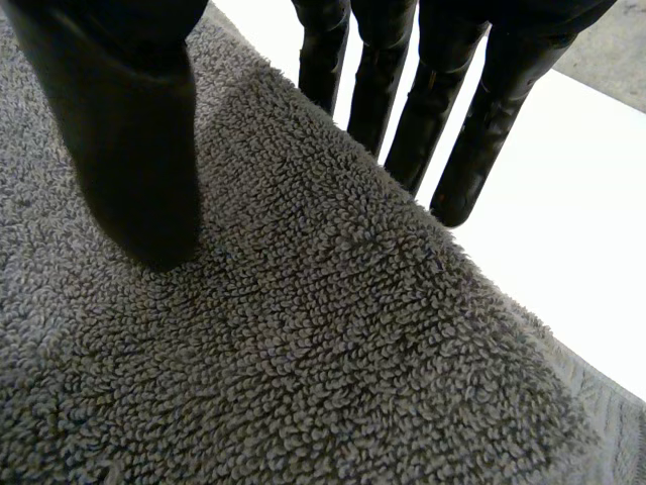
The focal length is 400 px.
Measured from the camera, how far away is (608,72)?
608 millimetres

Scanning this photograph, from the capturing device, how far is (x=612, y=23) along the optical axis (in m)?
0.577

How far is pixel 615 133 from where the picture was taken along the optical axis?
53.7 cm

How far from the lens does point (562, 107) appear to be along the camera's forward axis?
0.542 m

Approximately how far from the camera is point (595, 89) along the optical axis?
2.039ft

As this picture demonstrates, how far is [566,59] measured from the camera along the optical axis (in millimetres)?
619

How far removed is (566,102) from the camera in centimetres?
55.7

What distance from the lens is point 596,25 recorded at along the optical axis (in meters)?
0.585
